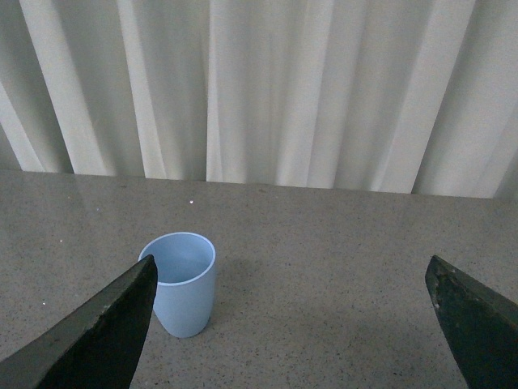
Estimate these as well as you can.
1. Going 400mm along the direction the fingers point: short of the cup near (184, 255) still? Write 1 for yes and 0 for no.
0
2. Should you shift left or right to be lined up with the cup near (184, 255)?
left
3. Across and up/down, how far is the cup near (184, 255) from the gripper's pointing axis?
left by 97mm and down by 180mm
